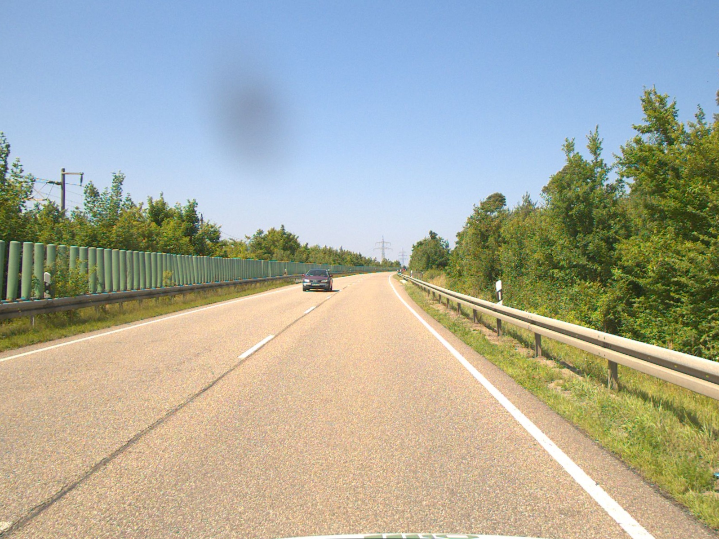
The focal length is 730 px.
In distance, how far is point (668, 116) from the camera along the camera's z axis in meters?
15.1

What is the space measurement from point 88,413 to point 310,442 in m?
2.70

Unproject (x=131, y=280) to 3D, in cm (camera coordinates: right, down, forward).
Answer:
(-736, 34, 2369)

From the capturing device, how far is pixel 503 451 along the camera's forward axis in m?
6.13

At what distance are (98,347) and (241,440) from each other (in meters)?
8.17

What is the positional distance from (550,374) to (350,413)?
4118 mm

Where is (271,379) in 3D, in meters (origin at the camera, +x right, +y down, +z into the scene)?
(-1.20, 1.43, 9.98)

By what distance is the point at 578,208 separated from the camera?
20692 millimetres

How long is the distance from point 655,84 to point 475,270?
3088 cm

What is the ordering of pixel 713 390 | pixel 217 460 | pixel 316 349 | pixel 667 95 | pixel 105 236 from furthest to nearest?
pixel 105 236 → pixel 667 95 → pixel 316 349 → pixel 713 390 → pixel 217 460

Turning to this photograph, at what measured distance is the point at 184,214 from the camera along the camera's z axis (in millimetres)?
51813

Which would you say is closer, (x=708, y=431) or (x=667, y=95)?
(x=708, y=431)

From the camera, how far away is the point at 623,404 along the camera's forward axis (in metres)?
7.99

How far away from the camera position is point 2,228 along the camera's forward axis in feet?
66.6

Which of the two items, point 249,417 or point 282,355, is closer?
point 249,417

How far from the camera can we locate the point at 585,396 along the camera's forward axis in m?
8.87

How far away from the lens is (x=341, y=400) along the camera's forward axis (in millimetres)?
8356

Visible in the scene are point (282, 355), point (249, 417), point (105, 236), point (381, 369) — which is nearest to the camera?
point (249, 417)

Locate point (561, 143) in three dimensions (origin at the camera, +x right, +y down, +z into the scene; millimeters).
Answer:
(6089, -3624, 21698)

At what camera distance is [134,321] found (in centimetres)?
1990

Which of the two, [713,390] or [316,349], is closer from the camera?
[713,390]

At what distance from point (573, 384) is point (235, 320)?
483 inches

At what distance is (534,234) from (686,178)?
500 inches
